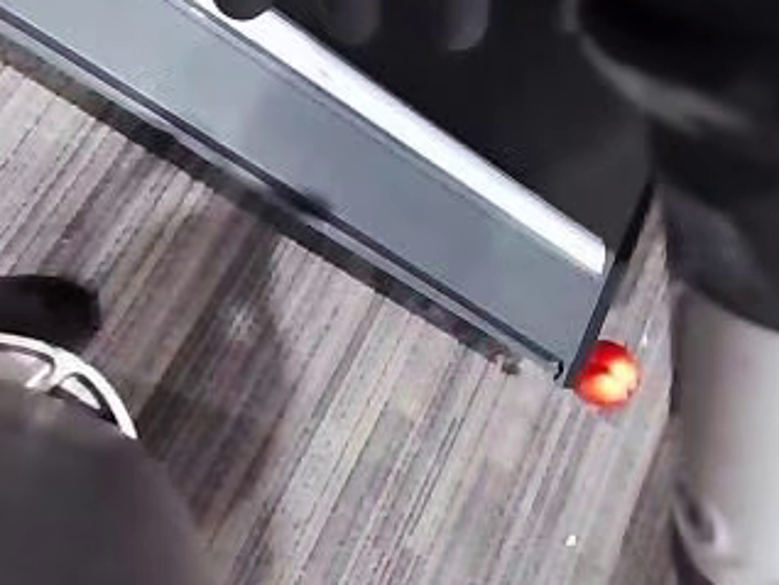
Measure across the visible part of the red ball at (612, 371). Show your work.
Real size ~ 5.6 cm
Edges: (595, 406), (626, 345)
Apparent size = sqrt((626 - 595)**2 + (406 - 345)**2) = 68 px
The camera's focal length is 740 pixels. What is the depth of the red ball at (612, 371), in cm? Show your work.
Distance from the camera = focal length * real size / apparent size = 740 * 5.6 / 68 = 60.9 cm
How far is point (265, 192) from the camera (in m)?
0.446
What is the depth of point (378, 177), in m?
0.467
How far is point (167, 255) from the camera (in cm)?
55.5
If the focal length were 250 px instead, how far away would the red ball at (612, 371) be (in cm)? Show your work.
Distance from the camera = focal length * real size / apparent size = 250 * 5.6 / 68 = 20.6 cm
